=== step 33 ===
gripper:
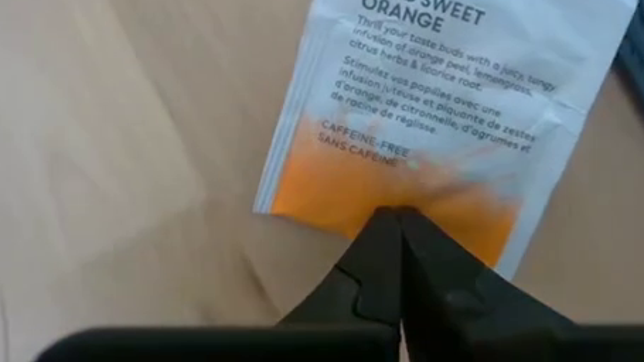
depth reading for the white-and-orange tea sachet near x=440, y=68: 9.5 centimetres
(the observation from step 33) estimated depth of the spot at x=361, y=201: 10.5 centimetres
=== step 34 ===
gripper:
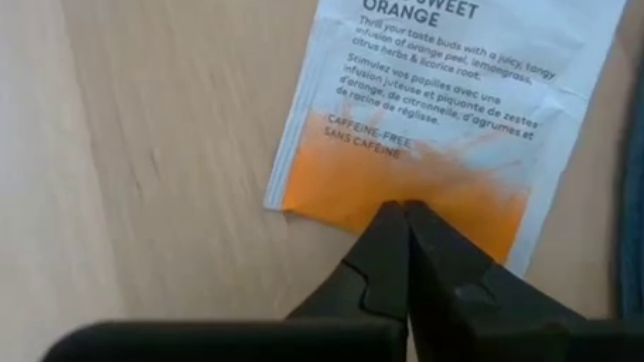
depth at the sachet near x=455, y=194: 10.0 centimetres
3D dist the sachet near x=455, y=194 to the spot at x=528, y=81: 3.0 centimetres
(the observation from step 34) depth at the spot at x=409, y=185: 10.2 centimetres
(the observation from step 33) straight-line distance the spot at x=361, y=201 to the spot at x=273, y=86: 3.4 centimetres
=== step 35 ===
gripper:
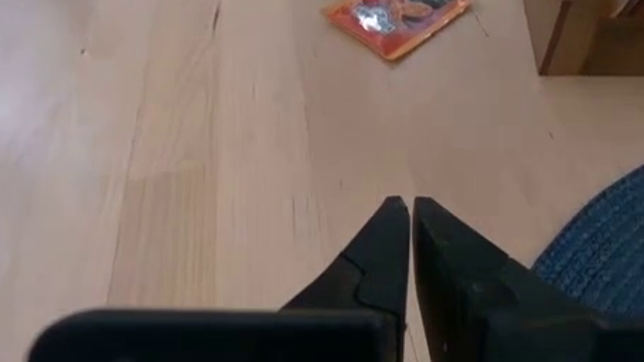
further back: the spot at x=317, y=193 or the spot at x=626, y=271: the spot at x=317, y=193
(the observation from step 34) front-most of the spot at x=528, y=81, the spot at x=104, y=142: the spot at x=528, y=81
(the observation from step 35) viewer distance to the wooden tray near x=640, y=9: 19.8 centimetres
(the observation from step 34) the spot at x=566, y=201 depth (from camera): 10.1 centimetres
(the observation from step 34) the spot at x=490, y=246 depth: 10.0 centimetres
